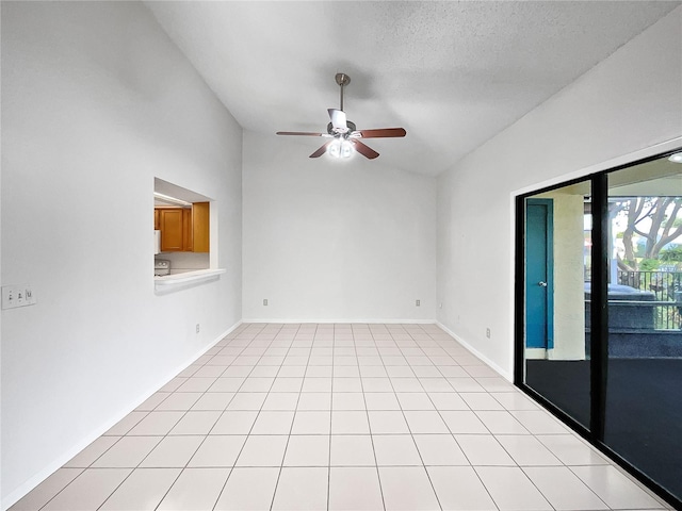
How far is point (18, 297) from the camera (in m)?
1.604
